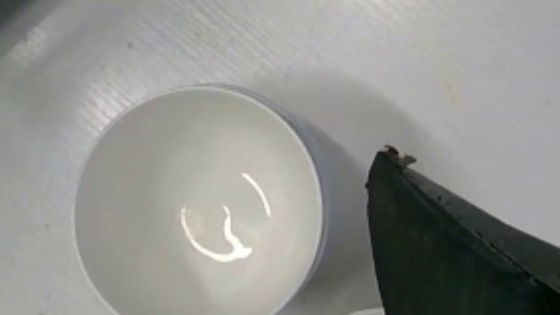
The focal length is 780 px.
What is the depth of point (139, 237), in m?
0.414
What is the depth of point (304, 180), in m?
0.393
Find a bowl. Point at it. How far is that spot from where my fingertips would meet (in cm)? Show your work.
Where the fingertips would meet: at (141, 175), depth ≈ 14.9 cm
Bowl: at (200, 201), depth ≈ 43.1 cm
Forward = object depth - fingertip depth = 43.1 - 14.9 = 28.2 cm
Right of the fingertips ≈ 2.3 cm
Down from the fingertips ≈ 5.0 cm
Straight-line distance = sqrt(forward^2 + right^2 + down^2) = sqrt(28.2^2 + 2.3^2 + 5.0^2) = 28.7 cm
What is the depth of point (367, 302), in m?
0.412
